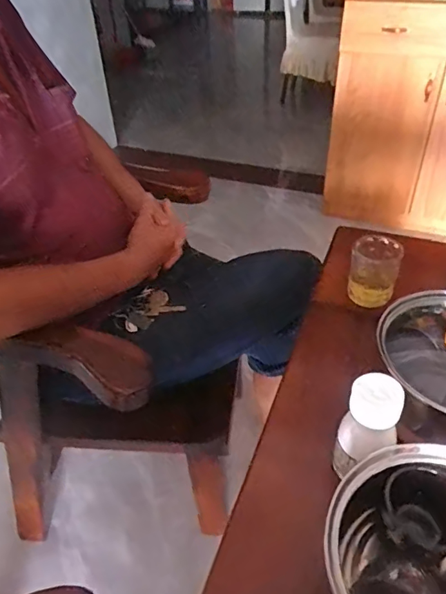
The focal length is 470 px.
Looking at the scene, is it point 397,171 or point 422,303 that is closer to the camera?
point 422,303

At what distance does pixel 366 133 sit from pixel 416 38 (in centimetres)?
38.2

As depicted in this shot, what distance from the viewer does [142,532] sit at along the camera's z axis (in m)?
1.21

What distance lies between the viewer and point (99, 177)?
0.80m

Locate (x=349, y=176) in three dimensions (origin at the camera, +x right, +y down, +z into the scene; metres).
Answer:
(0.558, -0.533, 2.066)

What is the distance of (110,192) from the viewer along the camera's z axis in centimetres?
80.4

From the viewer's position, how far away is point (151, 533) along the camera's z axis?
1.21 m

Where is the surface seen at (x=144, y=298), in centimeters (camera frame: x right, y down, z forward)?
(-13.2, 0.3, 78.6)

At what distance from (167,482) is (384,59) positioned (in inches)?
63.96

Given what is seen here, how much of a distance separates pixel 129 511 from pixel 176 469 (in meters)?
0.16

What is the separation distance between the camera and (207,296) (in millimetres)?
814

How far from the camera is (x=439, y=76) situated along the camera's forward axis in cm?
168.9

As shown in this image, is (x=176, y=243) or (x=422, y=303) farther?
(x=176, y=243)

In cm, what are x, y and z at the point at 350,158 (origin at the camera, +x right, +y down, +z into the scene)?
(55.3, -60.1, 202.7)

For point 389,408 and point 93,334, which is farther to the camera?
point 93,334

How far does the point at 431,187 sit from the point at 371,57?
0.57m

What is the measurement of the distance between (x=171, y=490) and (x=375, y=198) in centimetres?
150.2

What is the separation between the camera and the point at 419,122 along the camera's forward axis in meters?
1.81

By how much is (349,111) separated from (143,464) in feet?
5.08

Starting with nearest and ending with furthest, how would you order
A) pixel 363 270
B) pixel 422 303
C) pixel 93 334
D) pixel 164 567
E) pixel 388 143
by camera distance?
pixel 422 303, pixel 363 270, pixel 93 334, pixel 164 567, pixel 388 143

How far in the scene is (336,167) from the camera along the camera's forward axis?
2078mm

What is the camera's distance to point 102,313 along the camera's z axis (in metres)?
0.76

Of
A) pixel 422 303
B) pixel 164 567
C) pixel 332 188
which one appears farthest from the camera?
pixel 332 188
